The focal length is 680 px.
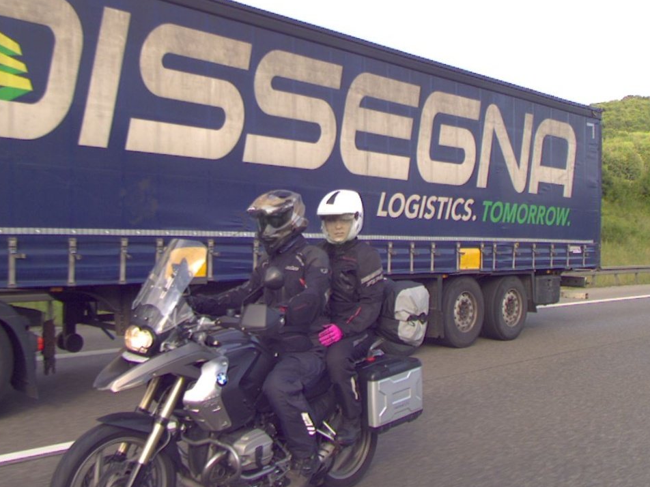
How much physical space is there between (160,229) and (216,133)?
1182 mm

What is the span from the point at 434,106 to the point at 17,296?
5958 millimetres

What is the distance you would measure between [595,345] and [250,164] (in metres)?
6.42

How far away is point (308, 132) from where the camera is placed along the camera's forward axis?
26.0 feet

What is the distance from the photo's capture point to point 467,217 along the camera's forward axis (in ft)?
33.3

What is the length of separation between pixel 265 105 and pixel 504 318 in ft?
18.5

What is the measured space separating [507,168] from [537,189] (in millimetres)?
925

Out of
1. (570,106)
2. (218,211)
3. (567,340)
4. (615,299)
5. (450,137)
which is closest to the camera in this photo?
(218,211)

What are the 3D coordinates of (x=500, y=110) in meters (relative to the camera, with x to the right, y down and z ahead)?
(2.71, -1.99, 10.74)

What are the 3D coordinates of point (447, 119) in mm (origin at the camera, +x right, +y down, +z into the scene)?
(1729, -1698, 9816)

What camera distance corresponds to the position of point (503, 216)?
35.5ft

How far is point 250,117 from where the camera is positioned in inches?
287

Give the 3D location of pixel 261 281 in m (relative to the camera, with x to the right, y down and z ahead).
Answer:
(-0.35, 0.20, 3.75)

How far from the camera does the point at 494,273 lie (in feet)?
38.2

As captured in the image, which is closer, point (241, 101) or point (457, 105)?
point (241, 101)

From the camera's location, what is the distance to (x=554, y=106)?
11.9 m

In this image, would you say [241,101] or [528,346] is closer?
[241,101]

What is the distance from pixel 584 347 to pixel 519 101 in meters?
3.80

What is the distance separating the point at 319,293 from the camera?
13.2 feet

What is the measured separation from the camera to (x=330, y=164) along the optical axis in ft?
26.8

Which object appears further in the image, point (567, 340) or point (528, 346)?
point (567, 340)

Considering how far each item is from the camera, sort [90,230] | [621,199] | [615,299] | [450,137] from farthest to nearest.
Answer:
[621,199], [615,299], [450,137], [90,230]

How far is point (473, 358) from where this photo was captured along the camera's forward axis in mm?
9177
